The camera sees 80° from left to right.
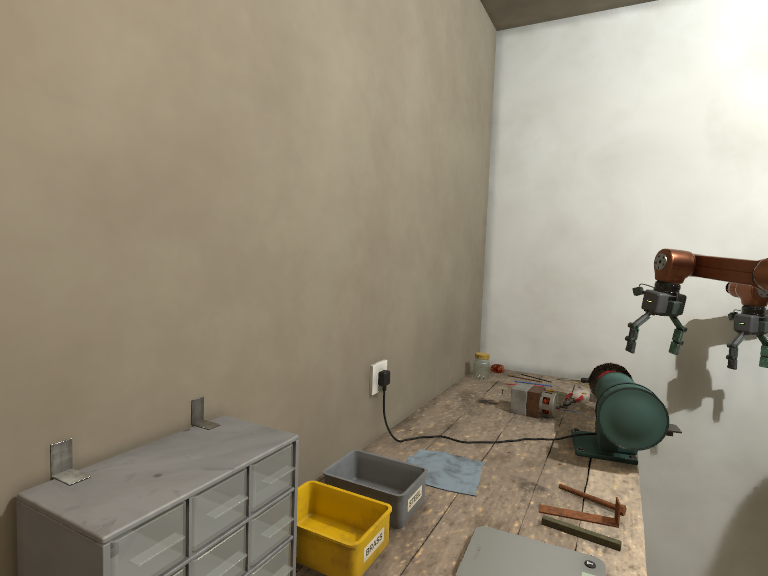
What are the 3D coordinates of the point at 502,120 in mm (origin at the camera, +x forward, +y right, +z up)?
(2135, 554, 783)

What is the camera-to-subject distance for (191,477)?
557mm

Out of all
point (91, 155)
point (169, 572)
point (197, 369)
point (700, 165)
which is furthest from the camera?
point (700, 165)

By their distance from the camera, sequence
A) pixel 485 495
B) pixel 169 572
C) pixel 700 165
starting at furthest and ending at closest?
pixel 700 165, pixel 485 495, pixel 169 572

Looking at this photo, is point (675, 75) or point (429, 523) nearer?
point (429, 523)

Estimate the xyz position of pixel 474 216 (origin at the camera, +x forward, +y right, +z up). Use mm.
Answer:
(2008, 398, 314)

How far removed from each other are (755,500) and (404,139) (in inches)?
75.03

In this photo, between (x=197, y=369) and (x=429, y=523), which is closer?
(x=197, y=369)

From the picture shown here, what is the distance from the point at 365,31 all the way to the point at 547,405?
122.3 cm

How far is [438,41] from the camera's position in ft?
4.973

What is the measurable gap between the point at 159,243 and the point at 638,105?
1.962 meters

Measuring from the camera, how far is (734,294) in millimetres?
1580

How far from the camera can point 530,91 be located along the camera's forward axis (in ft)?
6.798

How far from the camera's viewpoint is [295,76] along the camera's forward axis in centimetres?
89.0

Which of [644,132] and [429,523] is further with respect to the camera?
[644,132]

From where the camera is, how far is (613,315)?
195.8 cm

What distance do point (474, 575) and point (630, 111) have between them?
1884 mm

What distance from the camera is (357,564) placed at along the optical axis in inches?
28.25

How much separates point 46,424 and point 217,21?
0.621 metres

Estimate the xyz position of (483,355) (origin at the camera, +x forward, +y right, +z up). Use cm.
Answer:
(194.2, 42.3, -28.7)

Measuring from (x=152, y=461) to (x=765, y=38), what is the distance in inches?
91.63

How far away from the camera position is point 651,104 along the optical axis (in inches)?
73.19

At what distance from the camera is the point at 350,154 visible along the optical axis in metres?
1.083
